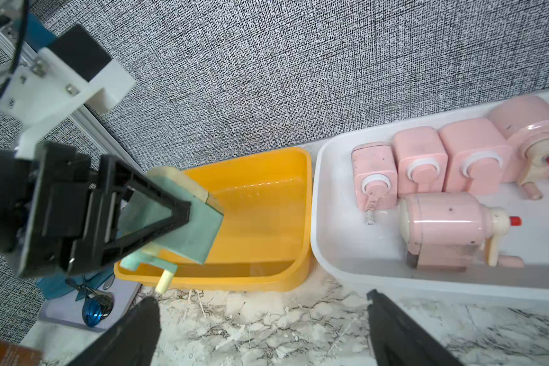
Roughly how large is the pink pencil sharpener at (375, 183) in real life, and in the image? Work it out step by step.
True span ≈ 9.4 cm
Opposite edges: (370, 143), (379, 209)
Apparent span = sqrt((379 - 370)^2 + (209 - 143)^2) = 67 px
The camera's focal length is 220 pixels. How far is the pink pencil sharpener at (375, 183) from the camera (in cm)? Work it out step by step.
Depth = focal length * true span / apparent span = 220 * 9.4 / 67 = 30.9 cm
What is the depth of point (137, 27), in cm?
48.7
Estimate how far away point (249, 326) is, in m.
0.305
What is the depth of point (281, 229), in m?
0.397
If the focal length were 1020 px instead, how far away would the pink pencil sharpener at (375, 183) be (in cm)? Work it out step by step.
Depth = focal length * true span / apparent span = 1020 * 9.4 / 67 = 143.1 cm
